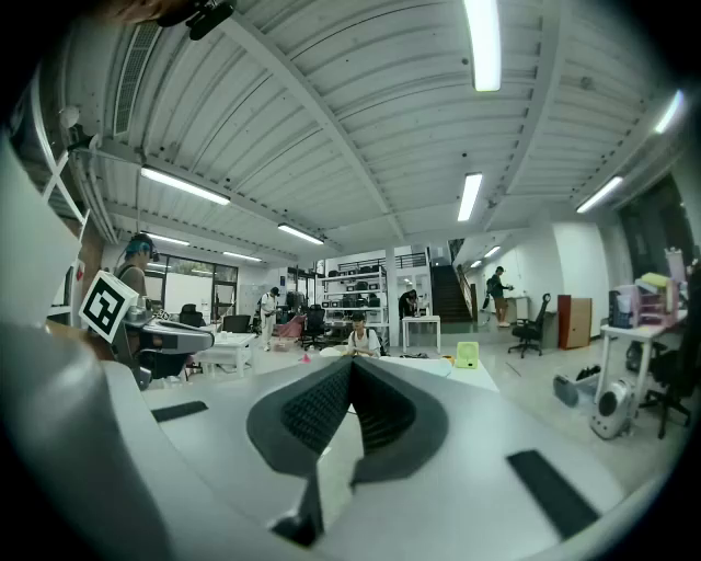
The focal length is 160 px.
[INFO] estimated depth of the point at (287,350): 380 centimeters
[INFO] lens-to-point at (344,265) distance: 529 centimeters
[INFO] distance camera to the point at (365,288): 420 centimeters
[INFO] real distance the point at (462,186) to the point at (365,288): 303 centimeters
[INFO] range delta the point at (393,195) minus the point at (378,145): 96 centimeters
